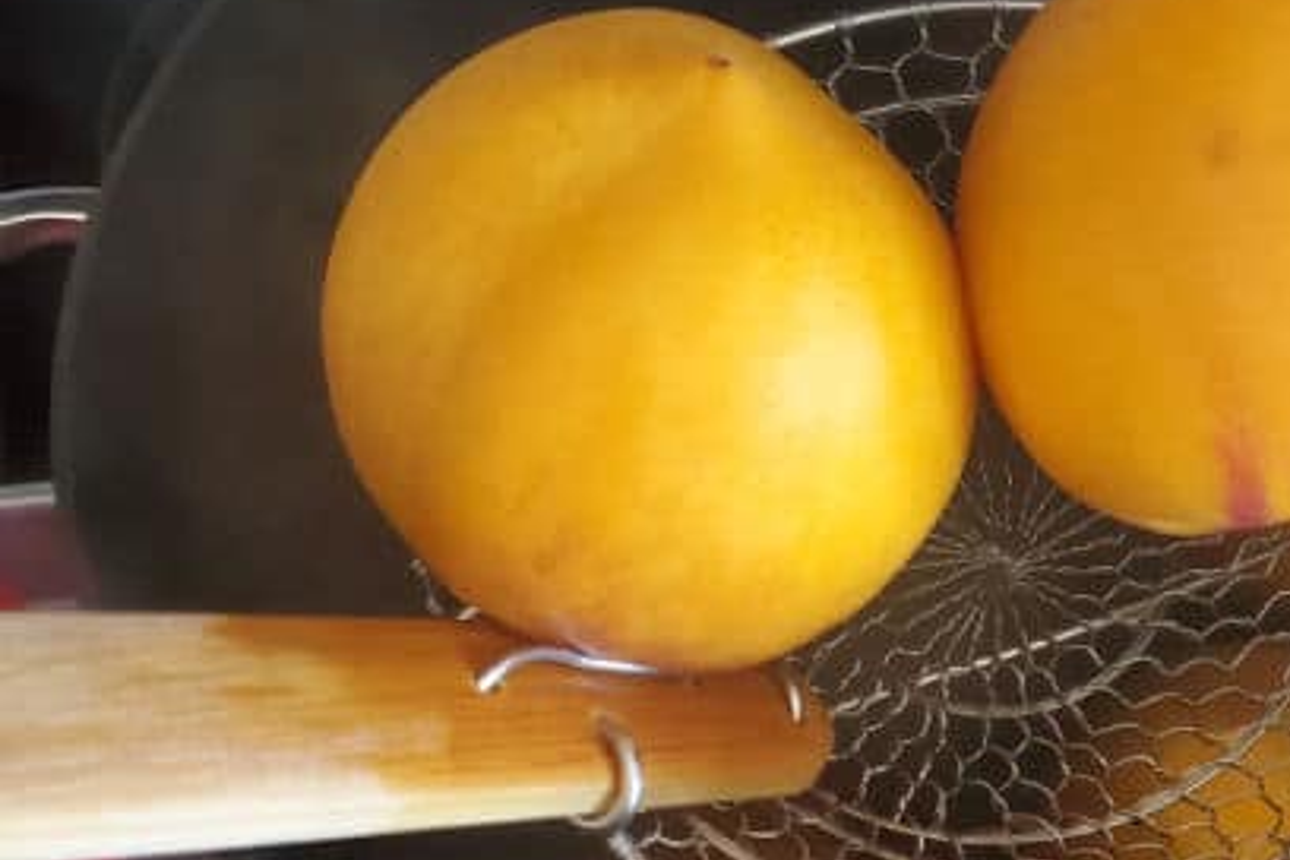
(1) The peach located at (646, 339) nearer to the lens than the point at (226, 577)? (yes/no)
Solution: yes
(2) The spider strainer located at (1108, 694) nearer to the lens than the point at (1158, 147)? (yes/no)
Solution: no
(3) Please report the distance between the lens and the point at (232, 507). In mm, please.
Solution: 443 mm
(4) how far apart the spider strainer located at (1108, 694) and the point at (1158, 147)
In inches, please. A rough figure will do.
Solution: 4 in
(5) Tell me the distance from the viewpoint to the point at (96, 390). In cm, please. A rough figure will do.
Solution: 42 cm
